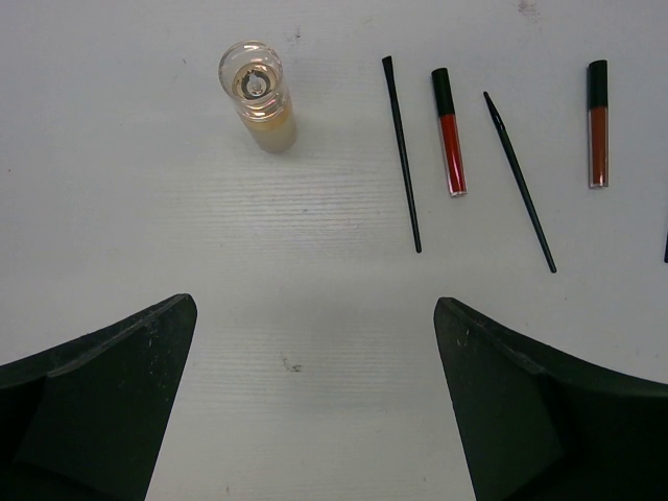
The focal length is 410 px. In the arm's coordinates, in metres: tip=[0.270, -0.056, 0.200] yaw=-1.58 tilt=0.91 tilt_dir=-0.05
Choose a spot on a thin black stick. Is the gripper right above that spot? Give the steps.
Thin black stick: pixel (388, 67)
Where the gripper would land: (313, 283)
Offset right in the picture: about 0.061 m
Offset up in the picture: about 0.178 m
Picture right, in the arm's axes = (cos(yaw), sin(yaw)) = (cos(-1.58), sin(-1.58)) = (-0.009, -1.000)
Picture up, in the arm's axes = (-sin(yaw), cos(yaw)) = (1.000, -0.009)
Move = offset right * picture right + offset up * picture up = 0.061 * (-0.009, -1.000) + 0.178 * (1.000, -0.009) = (0.177, -0.063) m
Goal = tip + move = (0.270, -0.056) + (0.177, -0.063) = (0.447, -0.119) m
Length of the move = sqrt(0.177^2 + (-0.063)^2) = 0.188 m
Lined up (within 0.02 m)? 0.188 >= 0.02, so no
